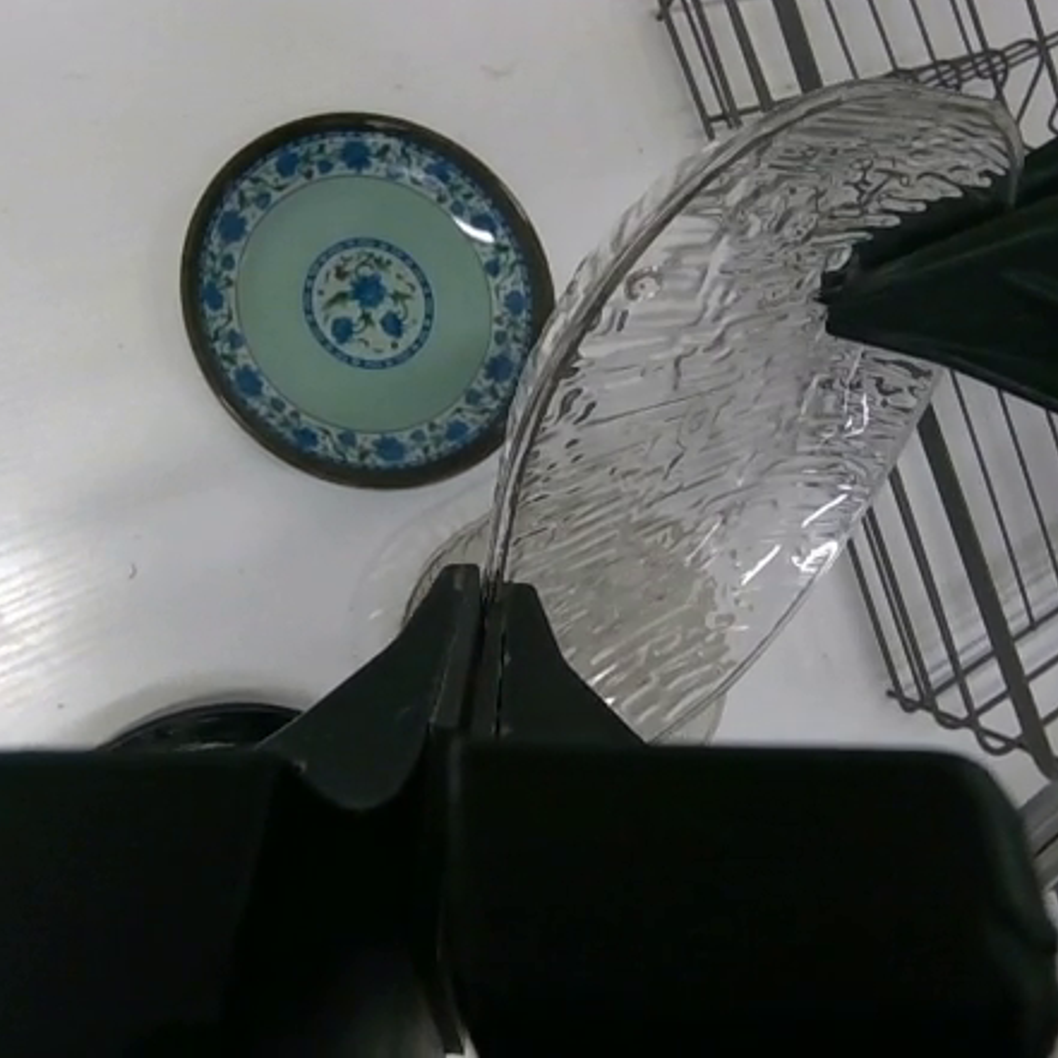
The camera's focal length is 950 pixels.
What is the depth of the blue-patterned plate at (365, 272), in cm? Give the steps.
Real size: about 14.8 cm
Opposite edges: (296, 464), (423, 127)
Size in pixels = sqrt((423 - 296)^2 + (464 - 127)^2) = 360 px
Distance from the camera = focal length * real size / size in pixels = 950 * 14.8 / 360 = 39.1 cm
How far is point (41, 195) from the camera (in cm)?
33.7
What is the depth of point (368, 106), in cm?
39.0
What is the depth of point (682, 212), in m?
0.161
